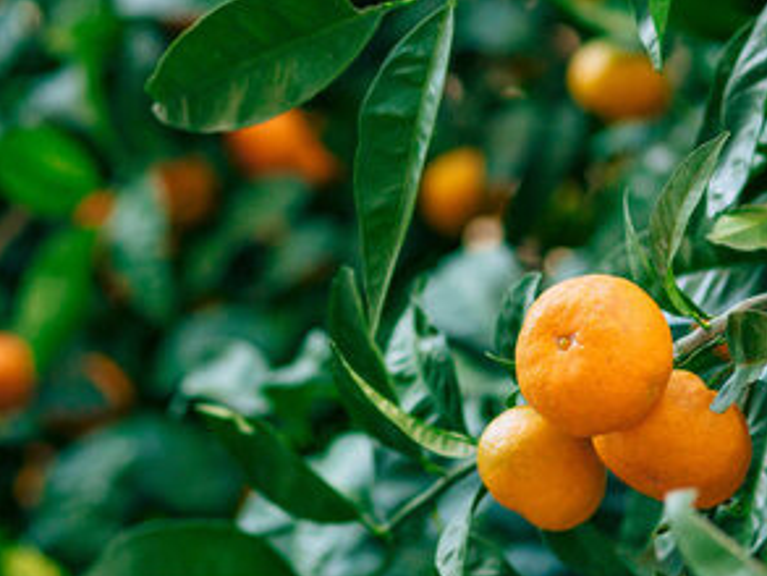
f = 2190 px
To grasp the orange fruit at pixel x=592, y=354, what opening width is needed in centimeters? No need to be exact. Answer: 5
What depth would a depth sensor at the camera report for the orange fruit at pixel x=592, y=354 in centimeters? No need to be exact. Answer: 61
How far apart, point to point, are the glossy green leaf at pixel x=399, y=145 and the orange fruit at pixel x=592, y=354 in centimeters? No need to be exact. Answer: 10
